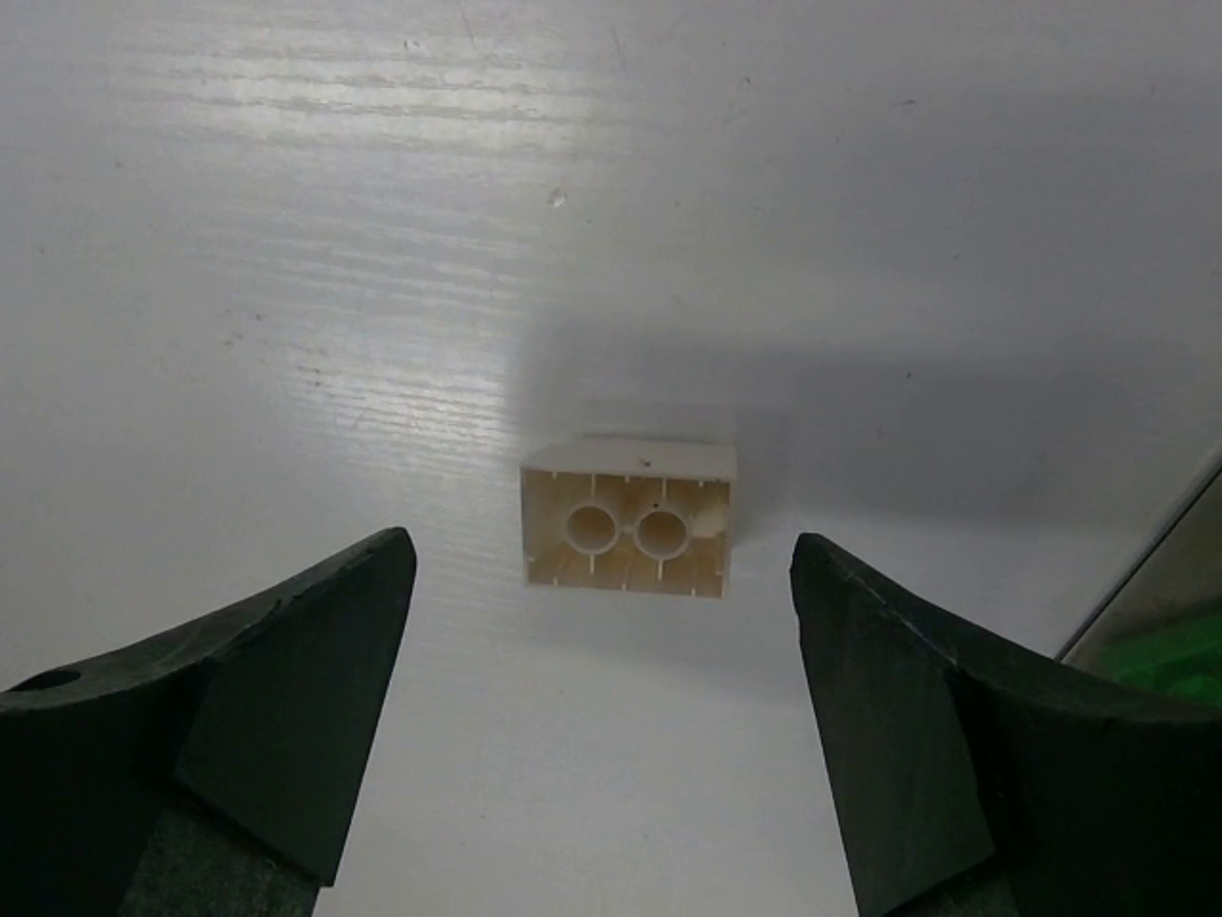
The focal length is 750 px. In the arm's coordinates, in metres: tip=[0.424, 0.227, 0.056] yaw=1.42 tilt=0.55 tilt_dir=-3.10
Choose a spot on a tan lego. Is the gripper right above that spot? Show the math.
Tan lego: at (627, 520)
Spot straight below the gripper: (613, 510)
Offset right in the picture: about 0.003 m
Offset up in the picture: about -0.003 m
Picture right, in the arm's axes = (cos(yaw), sin(yaw)) = (cos(1.42), sin(1.42)) = (0.150, 0.989)
Picture up, in the arm's axes = (-sin(yaw), cos(yaw)) = (-0.989, 0.150)
Move = offset right * picture right + offset up * picture up = 0.003 * (0.150, 0.989) + (-0.003) * (-0.989, 0.150) = (0.003, 0.003) m
New position = tip + move = (0.424, 0.227) + (0.003, 0.003) = (0.427, 0.230) m
Distance to move = sqrt(0.003^2 + 0.003^2) = 0.004 m
Lined up (within 0.02 m)? 0.004 < 0.02, so yes
